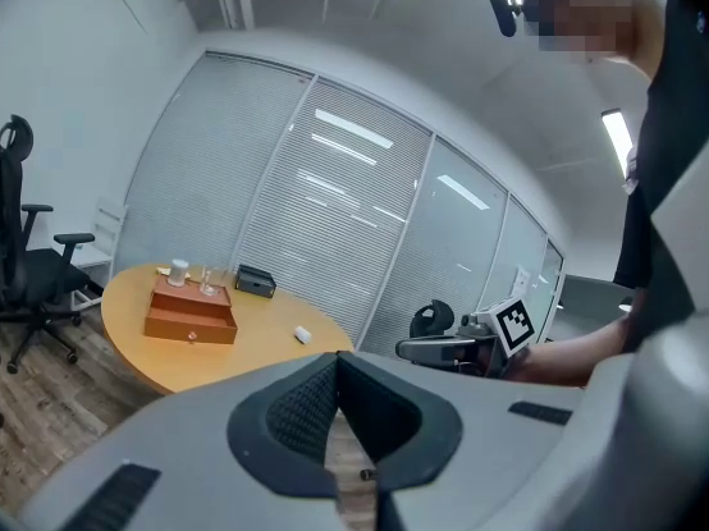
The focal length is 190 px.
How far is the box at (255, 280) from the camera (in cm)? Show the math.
Real size: about 21.3 cm
Edges: (236, 275), (275, 286)
Size in pixels = sqrt((275 - 236)^2 + (286 - 275)^2) = 41 px
Depth = focal length * real size / size in pixels = 190 * 21.3 / 41 = 98.7 cm
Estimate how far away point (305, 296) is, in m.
1.357
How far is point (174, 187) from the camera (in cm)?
117.1
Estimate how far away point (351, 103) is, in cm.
132.1
